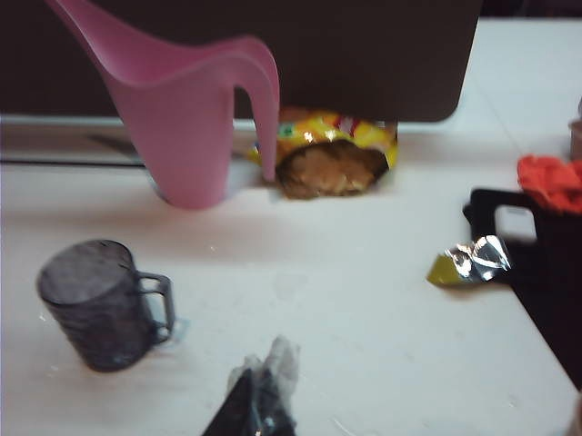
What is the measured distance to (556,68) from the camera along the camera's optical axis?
3.130 feet

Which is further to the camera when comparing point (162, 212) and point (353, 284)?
point (162, 212)

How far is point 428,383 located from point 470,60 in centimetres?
86.9

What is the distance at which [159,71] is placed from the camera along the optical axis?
1.732 feet

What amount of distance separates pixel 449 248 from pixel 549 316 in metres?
0.126

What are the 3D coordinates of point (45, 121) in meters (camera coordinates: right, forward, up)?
(-0.472, 0.784, 0.180)

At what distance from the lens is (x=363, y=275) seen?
0.474 m

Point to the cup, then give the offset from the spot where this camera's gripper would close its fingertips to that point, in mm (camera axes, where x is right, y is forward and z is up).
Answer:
(95, 304), offset (-153, 240, -34)

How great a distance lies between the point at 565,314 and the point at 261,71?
15.78 inches

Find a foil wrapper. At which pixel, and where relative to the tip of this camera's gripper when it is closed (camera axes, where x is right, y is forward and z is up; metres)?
(473, 259), offset (0.202, 0.358, -0.010)

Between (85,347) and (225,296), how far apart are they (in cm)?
14.3

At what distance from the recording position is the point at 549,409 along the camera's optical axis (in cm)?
35.0

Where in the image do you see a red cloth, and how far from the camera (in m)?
(550, 182), 0.548 m

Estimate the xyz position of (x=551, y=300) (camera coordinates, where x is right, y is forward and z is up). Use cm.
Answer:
(26.9, 43.8, -8.8)

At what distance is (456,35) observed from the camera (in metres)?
0.597

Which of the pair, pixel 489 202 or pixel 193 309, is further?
pixel 489 202

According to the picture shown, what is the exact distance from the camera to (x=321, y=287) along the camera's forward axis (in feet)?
1.516

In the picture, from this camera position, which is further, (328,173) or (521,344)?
(328,173)

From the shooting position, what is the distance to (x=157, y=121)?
469 mm

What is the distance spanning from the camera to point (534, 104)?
812 mm
